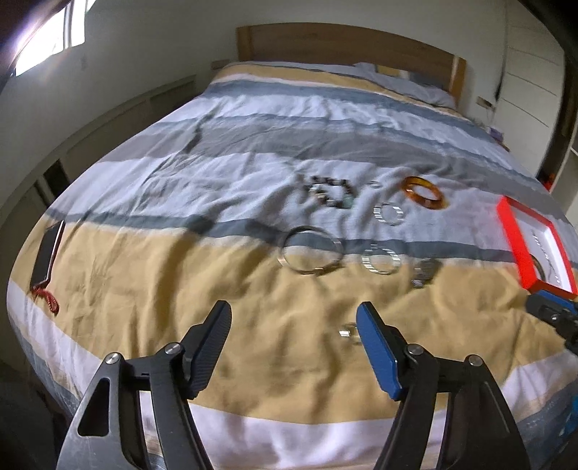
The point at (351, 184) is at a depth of 12.6 inches.
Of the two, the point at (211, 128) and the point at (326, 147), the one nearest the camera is the point at (326, 147).
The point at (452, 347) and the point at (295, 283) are 6.6 inches apart.
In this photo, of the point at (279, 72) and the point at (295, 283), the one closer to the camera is the point at (295, 283).
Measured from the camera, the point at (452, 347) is 5.9 inches away.
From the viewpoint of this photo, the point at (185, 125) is 20.7 inches away.
